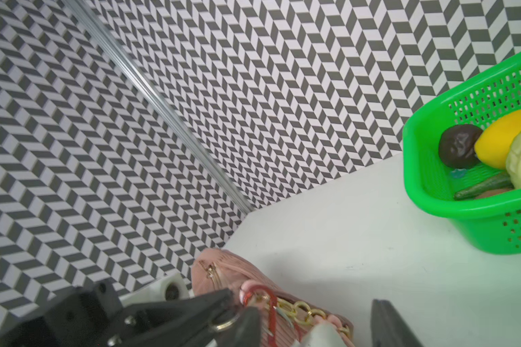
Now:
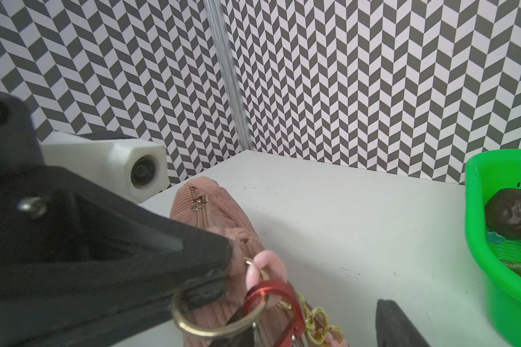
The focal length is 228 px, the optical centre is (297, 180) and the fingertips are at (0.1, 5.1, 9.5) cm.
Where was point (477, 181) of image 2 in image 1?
[411, 142]
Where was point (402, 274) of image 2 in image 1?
[396, 246]
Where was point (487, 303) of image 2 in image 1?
[463, 231]
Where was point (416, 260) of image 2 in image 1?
[404, 227]
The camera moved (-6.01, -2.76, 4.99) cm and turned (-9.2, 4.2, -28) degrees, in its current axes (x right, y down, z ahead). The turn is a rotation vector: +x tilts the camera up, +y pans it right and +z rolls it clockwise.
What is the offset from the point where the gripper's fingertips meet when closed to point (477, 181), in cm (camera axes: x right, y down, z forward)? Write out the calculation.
Match in image 1: (411, 142)
Lens distortion: small
With the camera's turn undone = (411, 142) rotated by (9.2, -4.2, 28) degrees = (406, 161)
Parallax in x = 406 - 477 = -71 px
Pixels from centre = 406 - 297 = 109 px
Depth = (focal length * move right - pixels from centre * move ahead) / parallax = (228 * (-6.01) - 109 * 4.99) / (-71) = (-1370.28 - 543.91) / (-71) = -1914.19 / (-71) = 27.0 cm
Right of the camera = (x - centre x) * depth / focal length = (477 - 297) * 27.0 / 228 = 21.3 cm
Down from the camera = (y - centre y) * depth / focal length = (181 - 180) * 27.0 / 228 = 0.1 cm
Offset = (right, down, depth) - fingertips = (21.3, 0.1, 27.0) - (0.1, 5.1, 9.5) = (21.2, -5.0, 17.5) cm
Would the fingertips close on that exact spot? no
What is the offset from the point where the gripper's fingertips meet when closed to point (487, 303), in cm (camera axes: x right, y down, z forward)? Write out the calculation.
Match in image 1: (463, 231)
Lens distortion: small
With the camera's turn undone = (463, 231) rotated by (9.2, -4.2, 28) degrees = (402, 255)
Parallax in x = 402 - 487 = -85 px
Pixels from centre = 402 - 297 = 105 px
Depth = (focal length * move right - pixels from centre * move ahead) / parallax = (228 * (-6.01) - 105 * 4.99) / (-85) = (-1370.28 - 523.95) / (-85) = -1894.23 / (-85) = 22.3 cm
Right of the camera: about 18.7 cm
Down from the camera: about 11.3 cm
Offset = (right, down, depth) - fingertips = (18.7, 11.3, 22.3) - (0.1, 5.1, 9.5) = (18.6, 6.2, 12.8) cm
Would the fingertips close on that exact spot? no
